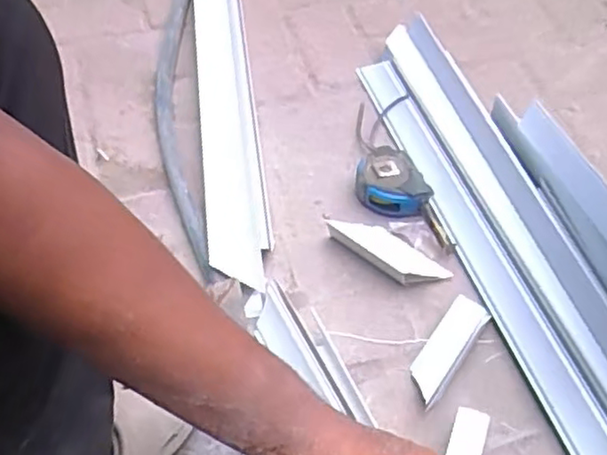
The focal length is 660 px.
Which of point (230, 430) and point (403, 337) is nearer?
point (230, 430)

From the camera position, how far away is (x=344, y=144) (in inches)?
35.47

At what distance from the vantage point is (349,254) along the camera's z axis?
794 millimetres

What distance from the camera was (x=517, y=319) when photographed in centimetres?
79.8

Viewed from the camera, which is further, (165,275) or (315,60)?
(315,60)

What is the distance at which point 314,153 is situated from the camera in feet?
2.94

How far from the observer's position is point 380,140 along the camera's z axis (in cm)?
89.2

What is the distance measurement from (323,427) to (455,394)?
0.35m

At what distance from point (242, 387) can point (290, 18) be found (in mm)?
815

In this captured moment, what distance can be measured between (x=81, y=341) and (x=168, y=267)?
0.194ft

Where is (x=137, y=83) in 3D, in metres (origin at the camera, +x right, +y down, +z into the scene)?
(-0.242, -0.212, 0.985)

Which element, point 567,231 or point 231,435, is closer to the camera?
point 231,435

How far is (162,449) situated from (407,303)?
303mm

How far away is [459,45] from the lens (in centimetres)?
104.3

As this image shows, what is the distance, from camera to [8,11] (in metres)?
0.44

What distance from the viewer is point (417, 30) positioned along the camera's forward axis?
949 millimetres

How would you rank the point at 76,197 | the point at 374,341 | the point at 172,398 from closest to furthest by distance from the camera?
the point at 76,197, the point at 172,398, the point at 374,341

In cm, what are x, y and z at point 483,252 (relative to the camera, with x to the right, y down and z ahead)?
(23.3, 3.3, 83.9)

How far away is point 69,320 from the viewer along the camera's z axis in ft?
1.13

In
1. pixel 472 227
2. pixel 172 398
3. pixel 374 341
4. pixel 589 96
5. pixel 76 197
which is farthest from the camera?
pixel 589 96

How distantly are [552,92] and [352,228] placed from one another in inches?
16.04

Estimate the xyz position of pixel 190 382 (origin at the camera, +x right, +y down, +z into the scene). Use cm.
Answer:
(-6.2, 8.5, 37.0)

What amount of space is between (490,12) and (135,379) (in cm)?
91.2
